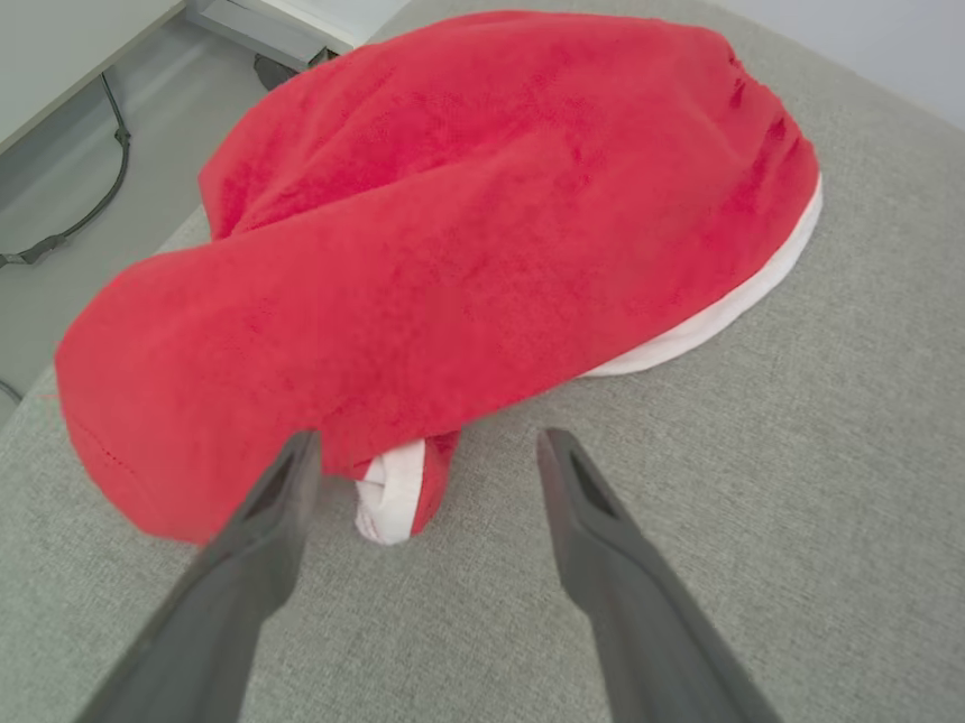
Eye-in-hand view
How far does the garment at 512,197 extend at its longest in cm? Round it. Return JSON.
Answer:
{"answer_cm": 25}
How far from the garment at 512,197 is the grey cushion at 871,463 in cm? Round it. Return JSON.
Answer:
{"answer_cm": 15}
